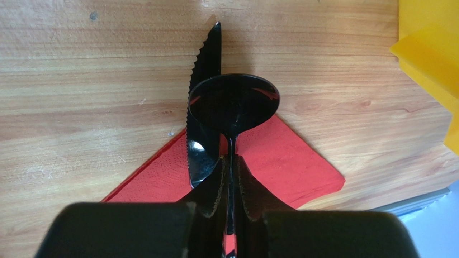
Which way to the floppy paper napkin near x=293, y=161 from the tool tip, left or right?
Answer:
Right
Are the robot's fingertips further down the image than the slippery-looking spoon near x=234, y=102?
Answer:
Yes
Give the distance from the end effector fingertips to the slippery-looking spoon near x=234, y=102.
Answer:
2 inches
